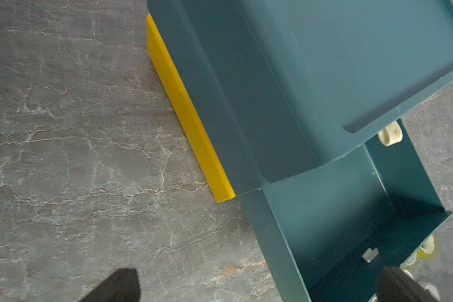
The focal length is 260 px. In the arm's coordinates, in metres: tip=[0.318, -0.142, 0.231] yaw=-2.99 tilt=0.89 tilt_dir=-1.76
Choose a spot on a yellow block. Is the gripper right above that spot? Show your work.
Yellow block: pixel (206, 155)
Going straight down, the gripper lands at: (178, 253)
Offset right in the picture ≈ 0.013 m
Offset up in the picture ≈ 0.091 m
Picture right, in the arm's axes = (cos(yaw), sin(yaw)) = (cos(-2.99), sin(-2.99)) = (-0.989, -0.151)
Picture up, in the arm's axes = (-sin(yaw), cos(yaw)) = (0.151, -0.989)
Move = offset right × picture right + offset up × picture up = 0.013 × (-0.989, -0.151) + 0.091 × (0.151, -0.989) = (0.001, -0.092) m
Target = tip + move = (0.318, -0.142) + (0.001, -0.092) = (0.319, -0.234) m
Distance to move = √(0.001² + (-0.092)²) = 0.092 m
Lined up (within 0.02 m)? 0.092 ≥ 0.02, so no
